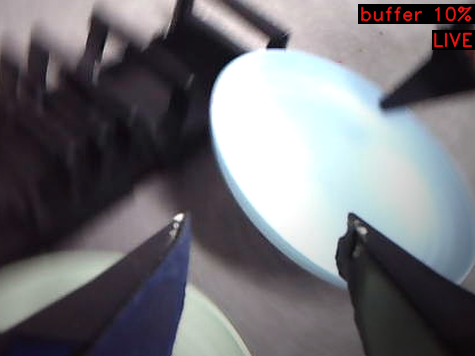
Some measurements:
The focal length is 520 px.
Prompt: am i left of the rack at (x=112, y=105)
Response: no

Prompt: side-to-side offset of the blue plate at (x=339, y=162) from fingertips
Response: 5.7 cm right

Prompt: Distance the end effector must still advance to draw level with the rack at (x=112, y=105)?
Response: ~20.9 cm

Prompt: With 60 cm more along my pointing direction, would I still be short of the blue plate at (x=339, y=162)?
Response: no

